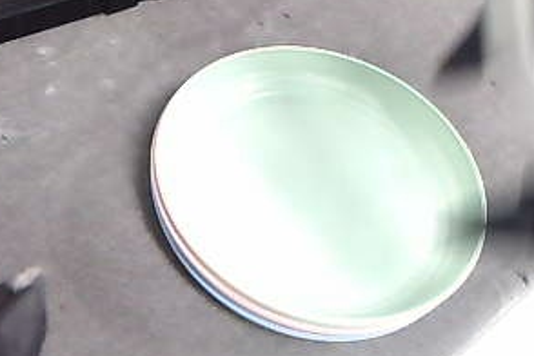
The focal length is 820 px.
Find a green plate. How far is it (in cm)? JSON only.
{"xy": [318, 191], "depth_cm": 51.9}
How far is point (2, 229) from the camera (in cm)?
44.7
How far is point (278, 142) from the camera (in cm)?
53.2
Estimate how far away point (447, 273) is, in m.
0.49
